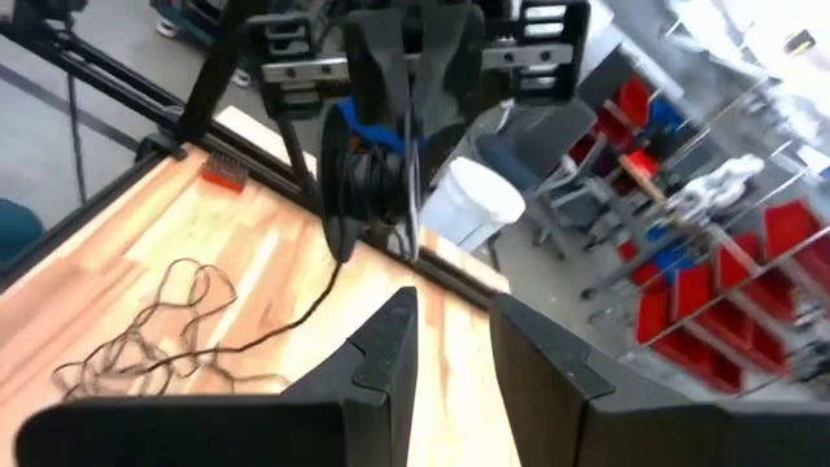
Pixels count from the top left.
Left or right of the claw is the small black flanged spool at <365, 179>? Left, I think.
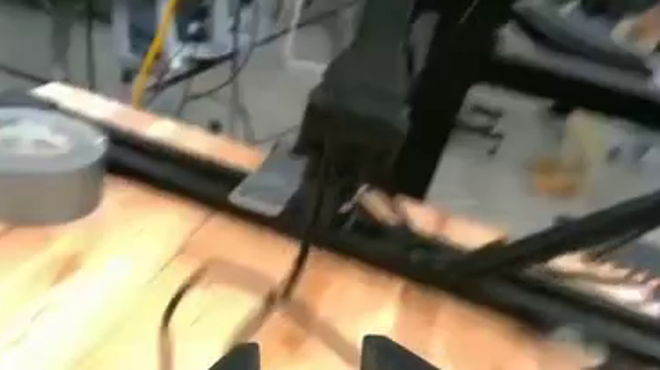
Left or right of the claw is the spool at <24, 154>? Left, I think.
